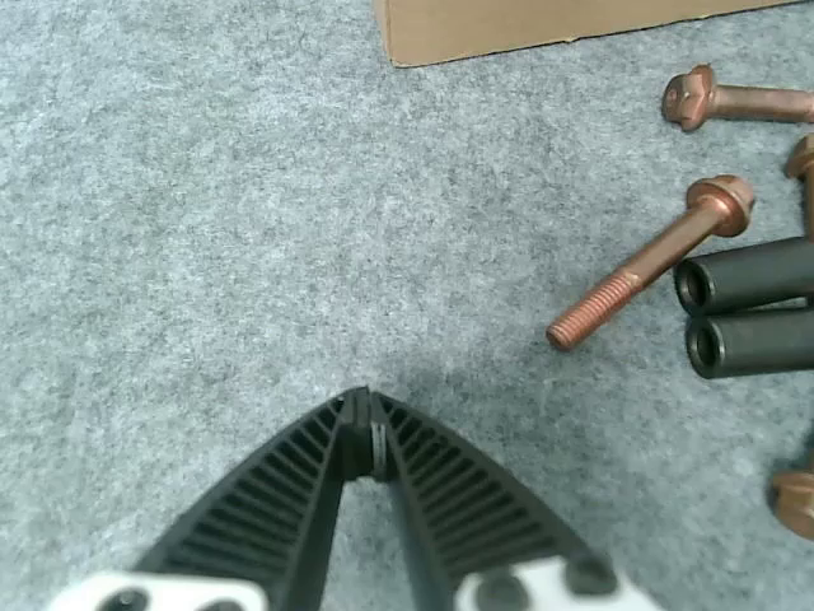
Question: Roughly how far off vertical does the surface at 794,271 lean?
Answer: approx. 87 deg

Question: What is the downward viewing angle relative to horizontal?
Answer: approx. 68 deg

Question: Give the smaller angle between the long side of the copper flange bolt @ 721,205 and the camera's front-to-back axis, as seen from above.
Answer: approx. 47 deg

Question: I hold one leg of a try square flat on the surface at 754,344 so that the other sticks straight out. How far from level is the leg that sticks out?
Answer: approx. 86 deg

